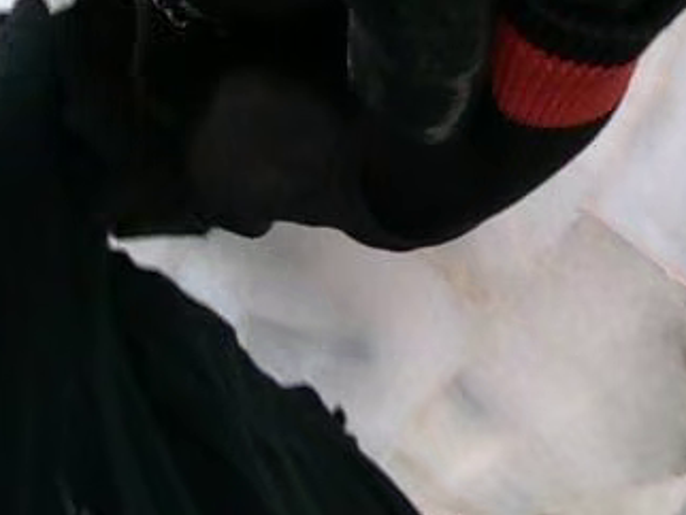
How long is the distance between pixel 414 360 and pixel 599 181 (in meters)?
0.230

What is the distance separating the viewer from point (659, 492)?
2.908 ft

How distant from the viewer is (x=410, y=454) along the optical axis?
0.801m

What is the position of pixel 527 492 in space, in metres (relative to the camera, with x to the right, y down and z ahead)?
(0.183, 0.231, 0.848)

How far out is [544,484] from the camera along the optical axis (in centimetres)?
84.9

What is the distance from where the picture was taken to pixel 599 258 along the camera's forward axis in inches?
30.45

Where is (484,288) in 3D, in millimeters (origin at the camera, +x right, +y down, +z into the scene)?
(127, 27, 758)

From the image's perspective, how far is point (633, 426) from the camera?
33.42 inches

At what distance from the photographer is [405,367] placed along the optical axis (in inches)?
30.20

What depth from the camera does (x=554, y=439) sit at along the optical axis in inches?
32.80

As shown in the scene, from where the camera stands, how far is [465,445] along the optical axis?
0.811 m

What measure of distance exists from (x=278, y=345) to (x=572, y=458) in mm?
329

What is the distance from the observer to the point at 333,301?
2.389ft

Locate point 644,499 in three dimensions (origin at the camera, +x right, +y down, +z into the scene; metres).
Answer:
(0.317, 0.254, 0.885)
